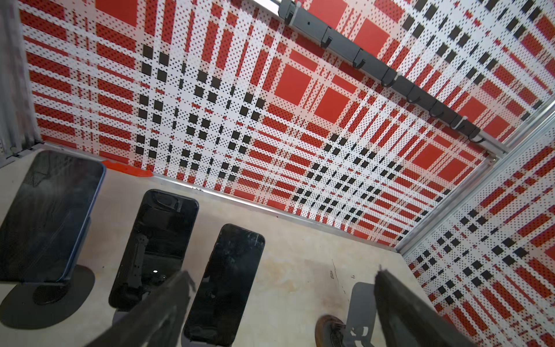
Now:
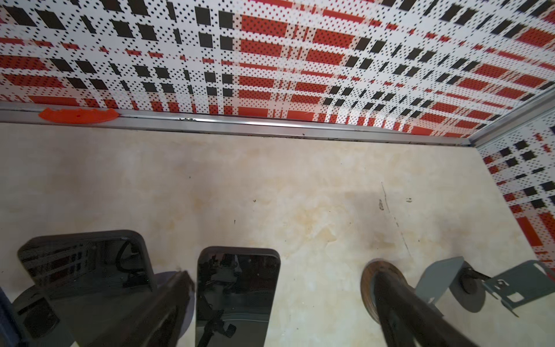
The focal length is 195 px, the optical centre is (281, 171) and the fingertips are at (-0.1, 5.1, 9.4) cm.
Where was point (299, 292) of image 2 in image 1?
[263, 325]
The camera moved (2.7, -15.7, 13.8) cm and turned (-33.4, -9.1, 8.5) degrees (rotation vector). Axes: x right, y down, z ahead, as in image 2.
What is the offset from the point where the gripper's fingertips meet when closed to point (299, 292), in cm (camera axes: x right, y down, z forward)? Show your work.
In image 1: (263, 325)
Lens distortion: small
Corrected for the turn = (263, 325) rotated by (33.4, 9.1, -8.5) degrees = (306, 187)
Disparity in y = 187 - 292 = -105 px
Pixels from centre = 187 - 171 = 16 px
Depth = (focal length * move down - pixels from centre * move ahead) / disparity = (195 * (-15.7) - 16 * 13.8) / (-105) = (-3061.5 - 220.8) / (-105) = -3282.3 / (-105) = 31.3 cm
Right of the camera ≈ 2.8 cm
Down from the camera ≈ 18.2 cm
Offset = (right, down, depth) - fingertips = (2.8, 18.2, 31.3) - (-0.1, 5.1, 9.4) = (2.9, 13.1, 21.9) cm
Would closing now pinch that exact spot? no
